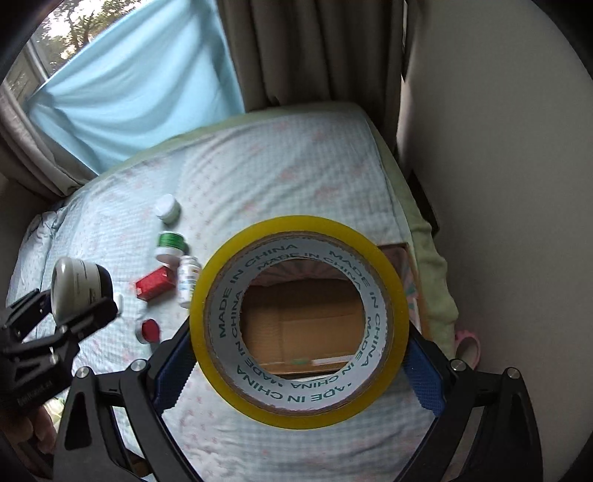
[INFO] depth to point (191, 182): 57.6 cm
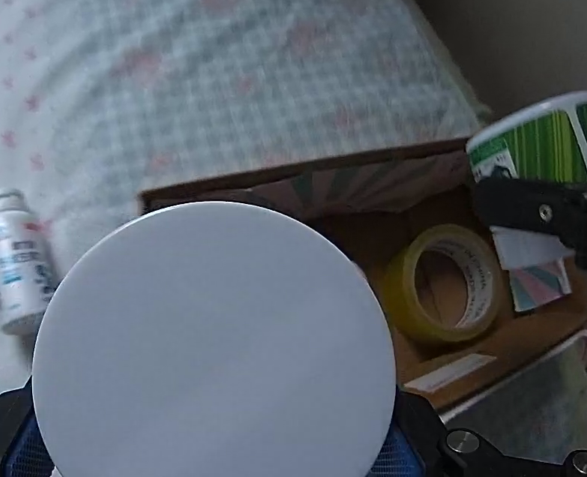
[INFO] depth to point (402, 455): 8.3 cm
